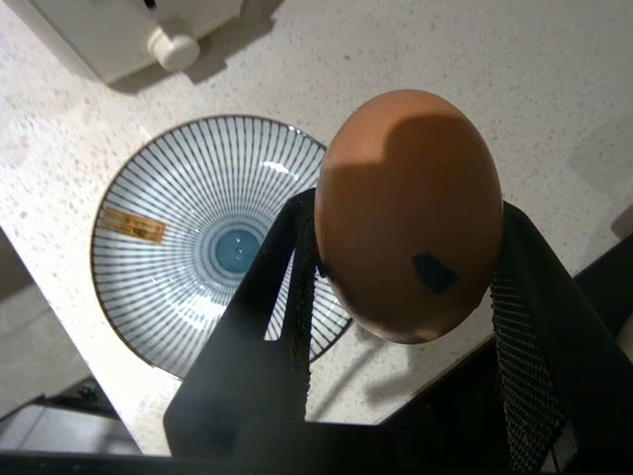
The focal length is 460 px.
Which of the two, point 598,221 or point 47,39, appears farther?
point 598,221

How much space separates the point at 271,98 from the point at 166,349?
0.19 meters

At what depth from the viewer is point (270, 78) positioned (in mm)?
351

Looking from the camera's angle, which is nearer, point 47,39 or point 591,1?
point 47,39

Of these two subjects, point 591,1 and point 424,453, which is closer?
point 424,453

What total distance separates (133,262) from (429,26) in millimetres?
284

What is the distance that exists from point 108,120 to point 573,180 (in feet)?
1.16

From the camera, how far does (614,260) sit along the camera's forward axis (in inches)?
13.04

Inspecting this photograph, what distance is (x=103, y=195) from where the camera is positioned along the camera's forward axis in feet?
1.00

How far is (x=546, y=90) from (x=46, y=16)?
1.120 feet

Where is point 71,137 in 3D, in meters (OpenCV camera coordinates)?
(-0.170, -0.070, 0.340)

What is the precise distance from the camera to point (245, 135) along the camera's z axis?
12.53 inches

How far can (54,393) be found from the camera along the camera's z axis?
1.12 metres

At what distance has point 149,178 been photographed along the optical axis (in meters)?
0.32

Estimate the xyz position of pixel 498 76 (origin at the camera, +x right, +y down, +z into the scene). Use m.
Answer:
(0.146, -0.129, 0.357)

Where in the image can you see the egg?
[408, 189]

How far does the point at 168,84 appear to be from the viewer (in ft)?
1.14

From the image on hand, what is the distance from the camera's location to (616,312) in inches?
12.69
